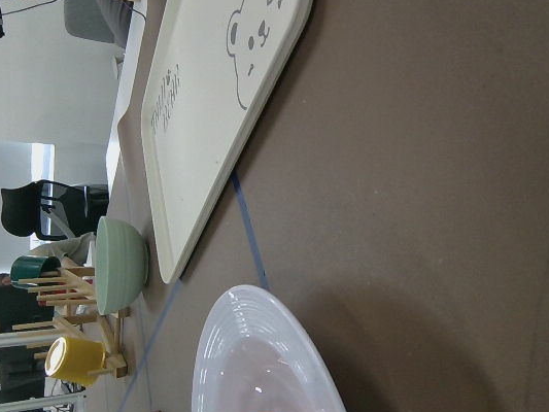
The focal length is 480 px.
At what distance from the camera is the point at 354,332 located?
0.768ft

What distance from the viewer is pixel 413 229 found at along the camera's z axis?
19.9 centimetres

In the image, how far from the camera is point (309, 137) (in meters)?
0.276

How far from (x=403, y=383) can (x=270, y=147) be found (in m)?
0.175

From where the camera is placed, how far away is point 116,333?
2.665ft

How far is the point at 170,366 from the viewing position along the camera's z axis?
1.739 feet

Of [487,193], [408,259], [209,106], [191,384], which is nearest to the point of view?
[487,193]

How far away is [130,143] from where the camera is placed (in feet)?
2.484

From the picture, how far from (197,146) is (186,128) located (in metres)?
0.039

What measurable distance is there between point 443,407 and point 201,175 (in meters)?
0.310

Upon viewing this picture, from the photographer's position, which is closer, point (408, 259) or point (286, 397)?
point (408, 259)

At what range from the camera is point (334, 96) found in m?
0.254

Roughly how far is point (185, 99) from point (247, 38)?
157 mm

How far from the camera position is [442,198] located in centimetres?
18.5

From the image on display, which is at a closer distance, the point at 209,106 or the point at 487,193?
the point at 487,193

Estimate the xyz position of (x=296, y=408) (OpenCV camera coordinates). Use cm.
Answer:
(1.2, 11.1, 26.1)

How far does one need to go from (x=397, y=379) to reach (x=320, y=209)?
9.7cm

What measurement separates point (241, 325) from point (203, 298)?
0.526 ft

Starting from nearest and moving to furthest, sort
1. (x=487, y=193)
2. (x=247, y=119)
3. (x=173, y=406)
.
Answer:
(x=487, y=193) < (x=247, y=119) < (x=173, y=406)

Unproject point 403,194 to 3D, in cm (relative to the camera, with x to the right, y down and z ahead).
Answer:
(5.6, -0.5, 20.5)

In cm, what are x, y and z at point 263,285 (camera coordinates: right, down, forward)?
(-0.8, 5.5, 32.8)

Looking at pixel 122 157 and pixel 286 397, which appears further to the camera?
pixel 122 157

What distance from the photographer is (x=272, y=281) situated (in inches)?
12.41
